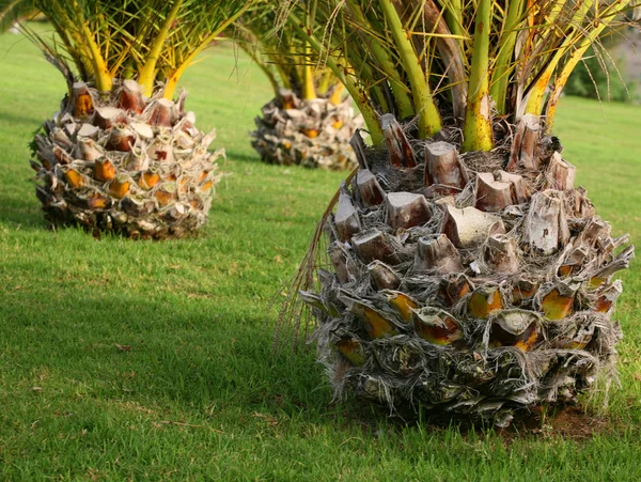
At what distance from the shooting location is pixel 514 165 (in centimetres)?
340

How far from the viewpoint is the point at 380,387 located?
3.29 m

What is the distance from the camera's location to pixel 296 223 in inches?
331

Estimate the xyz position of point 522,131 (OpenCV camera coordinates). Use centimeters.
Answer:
(78, -42, 338)

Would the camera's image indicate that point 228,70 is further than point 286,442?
Yes

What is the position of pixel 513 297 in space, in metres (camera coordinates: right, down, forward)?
(0.69, 0.20, 3.14)

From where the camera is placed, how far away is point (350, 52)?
358 cm

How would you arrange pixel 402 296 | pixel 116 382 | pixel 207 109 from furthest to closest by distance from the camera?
1. pixel 207 109
2. pixel 116 382
3. pixel 402 296

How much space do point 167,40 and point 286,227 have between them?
2.09 m

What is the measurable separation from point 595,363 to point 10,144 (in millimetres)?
10467

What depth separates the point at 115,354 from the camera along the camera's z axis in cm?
428

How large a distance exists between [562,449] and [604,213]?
27.6ft

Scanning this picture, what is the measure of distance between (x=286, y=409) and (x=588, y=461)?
1.24 metres

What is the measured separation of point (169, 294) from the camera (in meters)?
5.52

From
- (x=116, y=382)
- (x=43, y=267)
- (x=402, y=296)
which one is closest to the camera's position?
(x=402, y=296)

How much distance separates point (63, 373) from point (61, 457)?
90 centimetres

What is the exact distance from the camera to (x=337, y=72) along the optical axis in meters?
3.48

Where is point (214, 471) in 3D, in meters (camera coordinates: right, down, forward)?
(-0.37, 0.80, 3.04)

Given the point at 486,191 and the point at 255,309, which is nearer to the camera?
the point at 486,191

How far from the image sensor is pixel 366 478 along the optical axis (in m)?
3.01

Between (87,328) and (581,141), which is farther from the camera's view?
(581,141)

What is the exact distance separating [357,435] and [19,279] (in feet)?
9.76

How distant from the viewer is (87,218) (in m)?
6.88
